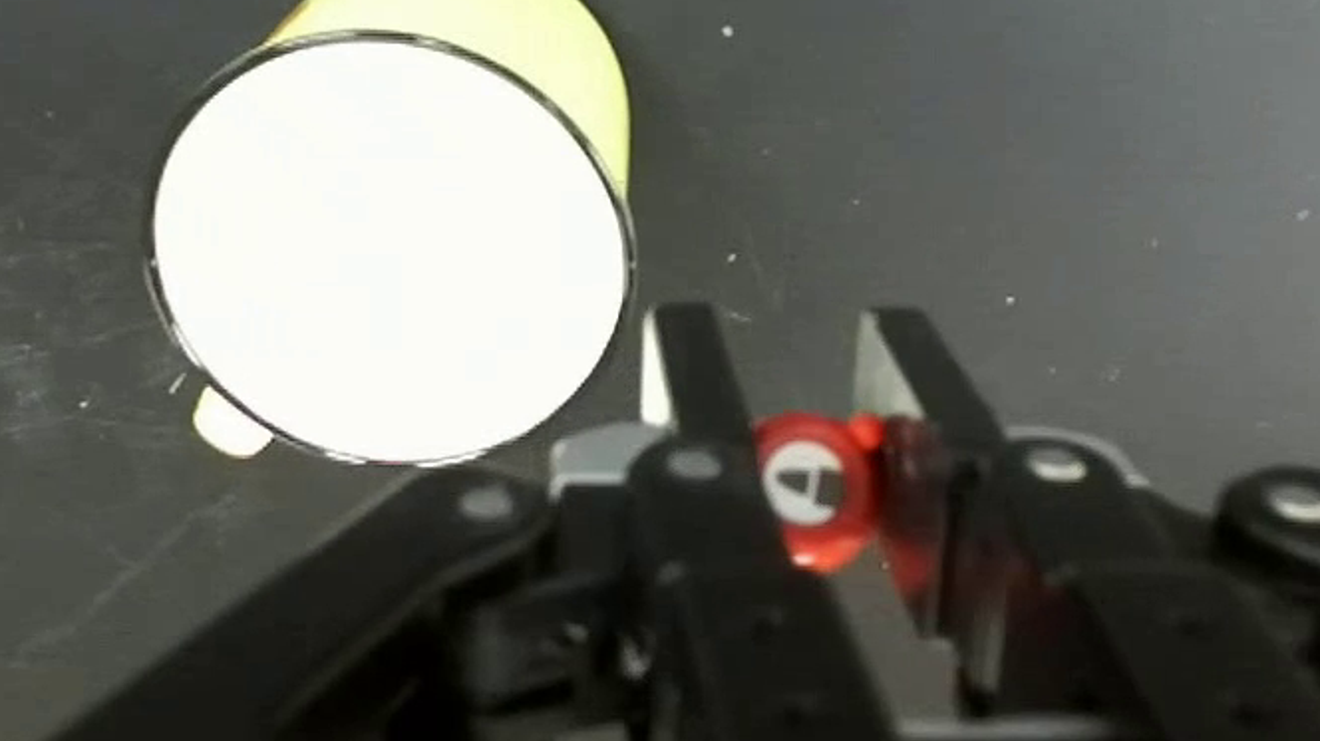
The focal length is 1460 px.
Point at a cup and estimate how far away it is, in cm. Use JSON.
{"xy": [394, 249], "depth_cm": 28.4}
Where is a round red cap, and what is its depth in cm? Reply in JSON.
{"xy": [812, 487], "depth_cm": 15.8}
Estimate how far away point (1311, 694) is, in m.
0.091
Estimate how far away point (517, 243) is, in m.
0.281
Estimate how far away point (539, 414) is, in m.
0.298
